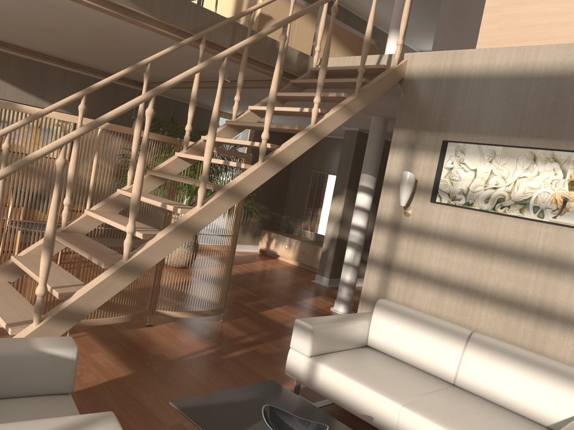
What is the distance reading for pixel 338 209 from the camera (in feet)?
24.5

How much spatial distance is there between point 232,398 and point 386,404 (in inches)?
33.9

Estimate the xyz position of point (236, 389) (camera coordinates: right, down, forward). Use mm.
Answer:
(-277, 952, 2711)

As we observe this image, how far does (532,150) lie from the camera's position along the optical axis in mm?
3379

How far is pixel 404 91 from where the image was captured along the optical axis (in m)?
4.15

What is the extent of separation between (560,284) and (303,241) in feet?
18.7

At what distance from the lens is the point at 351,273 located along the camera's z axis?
5999 mm

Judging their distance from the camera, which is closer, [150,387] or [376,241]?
[150,387]

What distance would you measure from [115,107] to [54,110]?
415 cm

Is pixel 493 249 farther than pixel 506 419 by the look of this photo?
Yes

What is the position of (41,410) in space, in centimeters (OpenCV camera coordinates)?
(-97, 78, 197)

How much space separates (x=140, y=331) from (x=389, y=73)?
2963 mm

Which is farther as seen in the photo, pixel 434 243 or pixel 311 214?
pixel 311 214

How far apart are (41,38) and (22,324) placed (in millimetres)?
3967

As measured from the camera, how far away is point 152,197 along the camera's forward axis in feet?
11.1

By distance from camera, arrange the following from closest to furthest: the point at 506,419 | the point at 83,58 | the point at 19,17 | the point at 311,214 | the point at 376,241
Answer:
the point at 506,419, the point at 376,241, the point at 19,17, the point at 83,58, the point at 311,214

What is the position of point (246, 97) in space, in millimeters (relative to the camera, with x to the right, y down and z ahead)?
(-505, -1488, 6267)

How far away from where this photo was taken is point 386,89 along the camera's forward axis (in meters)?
4.03

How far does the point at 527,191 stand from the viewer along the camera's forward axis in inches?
133

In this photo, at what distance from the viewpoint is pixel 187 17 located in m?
3.88

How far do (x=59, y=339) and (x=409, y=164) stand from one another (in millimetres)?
2896

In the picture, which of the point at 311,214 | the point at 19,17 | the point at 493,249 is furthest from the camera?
the point at 311,214

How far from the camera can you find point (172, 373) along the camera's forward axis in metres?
3.46
